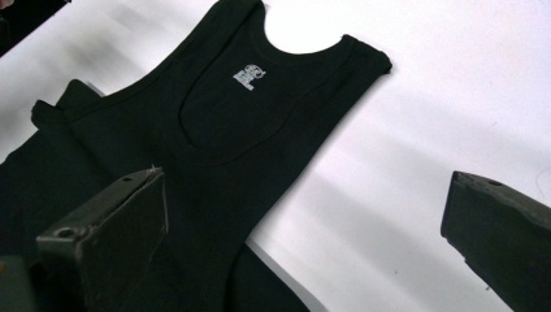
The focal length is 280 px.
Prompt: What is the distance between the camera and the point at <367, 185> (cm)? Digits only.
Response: 19.2

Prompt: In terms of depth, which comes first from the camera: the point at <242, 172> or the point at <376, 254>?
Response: point at <376, 254>

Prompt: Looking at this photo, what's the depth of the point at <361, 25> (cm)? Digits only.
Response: 25.7

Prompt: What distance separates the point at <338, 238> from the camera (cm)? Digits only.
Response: 18.2

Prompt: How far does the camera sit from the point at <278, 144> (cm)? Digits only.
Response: 22.2

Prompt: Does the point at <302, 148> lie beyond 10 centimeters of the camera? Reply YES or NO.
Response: YES.

